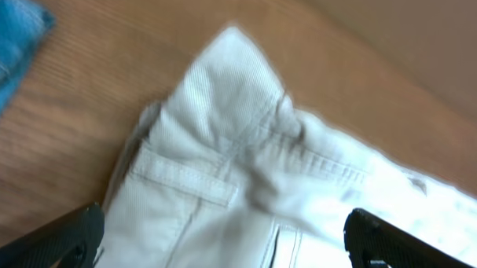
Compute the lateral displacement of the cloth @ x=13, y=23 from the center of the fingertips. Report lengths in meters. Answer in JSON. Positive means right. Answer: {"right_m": -0.122}
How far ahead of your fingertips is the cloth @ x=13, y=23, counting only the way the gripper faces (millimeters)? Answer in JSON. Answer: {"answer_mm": 87}
